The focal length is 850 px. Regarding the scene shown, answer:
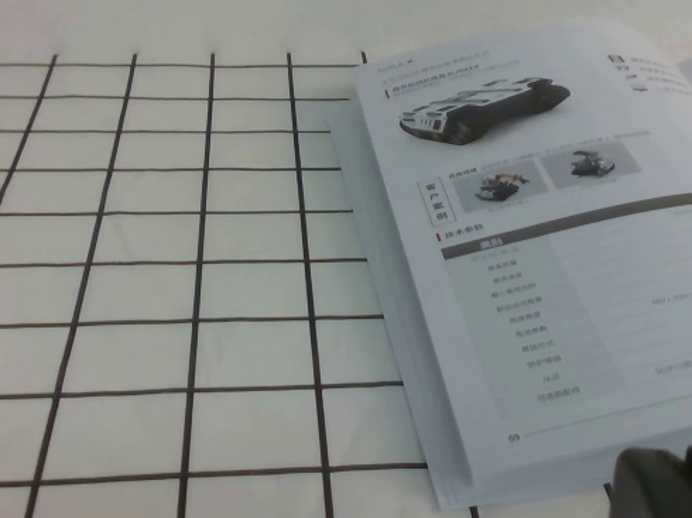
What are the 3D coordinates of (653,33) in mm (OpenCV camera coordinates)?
(212, -156, 601)

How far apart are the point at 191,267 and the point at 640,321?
19.7 cm

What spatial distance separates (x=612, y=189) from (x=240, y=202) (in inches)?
7.10

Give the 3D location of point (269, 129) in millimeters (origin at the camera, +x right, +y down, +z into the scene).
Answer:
(-44, -75, 496)

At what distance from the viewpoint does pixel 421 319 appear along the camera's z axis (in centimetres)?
36.2

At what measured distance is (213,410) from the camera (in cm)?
32.5

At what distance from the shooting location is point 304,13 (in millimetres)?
564

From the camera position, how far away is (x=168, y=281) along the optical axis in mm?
385

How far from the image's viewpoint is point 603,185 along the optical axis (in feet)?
1.260

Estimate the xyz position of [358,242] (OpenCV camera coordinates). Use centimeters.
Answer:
(0.6, -0.8, 41.4)

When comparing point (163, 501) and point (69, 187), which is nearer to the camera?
point (163, 501)

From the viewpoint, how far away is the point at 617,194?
1.241 feet

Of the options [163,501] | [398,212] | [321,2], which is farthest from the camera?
[321,2]

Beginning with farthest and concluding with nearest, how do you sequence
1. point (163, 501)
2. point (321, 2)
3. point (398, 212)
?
point (321, 2)
point (398, 212)
point (163, 501)

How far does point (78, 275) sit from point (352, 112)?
0.203 m

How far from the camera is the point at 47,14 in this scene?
1.786 ft

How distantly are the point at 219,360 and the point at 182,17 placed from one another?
292mm

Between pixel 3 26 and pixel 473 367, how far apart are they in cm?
39.3

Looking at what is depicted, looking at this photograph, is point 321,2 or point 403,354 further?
point 321,2

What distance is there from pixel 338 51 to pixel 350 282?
244 millimetres

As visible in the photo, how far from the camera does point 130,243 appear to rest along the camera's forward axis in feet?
1.332

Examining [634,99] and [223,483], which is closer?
[223,483]

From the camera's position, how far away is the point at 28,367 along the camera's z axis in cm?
33.9
